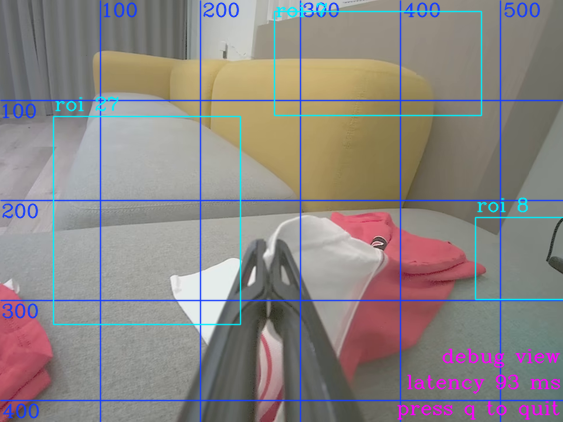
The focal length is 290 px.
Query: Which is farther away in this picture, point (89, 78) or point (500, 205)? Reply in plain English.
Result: I'd go with point (89, 78).
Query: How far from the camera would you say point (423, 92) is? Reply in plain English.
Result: Point (423, 92) sits about 74.0 cm away.
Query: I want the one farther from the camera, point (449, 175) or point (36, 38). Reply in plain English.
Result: Point (36, 38), I'd say.
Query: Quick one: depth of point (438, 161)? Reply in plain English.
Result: 81.5 cm or so.
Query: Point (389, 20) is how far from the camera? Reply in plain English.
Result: I'd say 93.0 cm.
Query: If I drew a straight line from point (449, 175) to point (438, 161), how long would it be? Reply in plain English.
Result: That's roughly 5.3 cm.
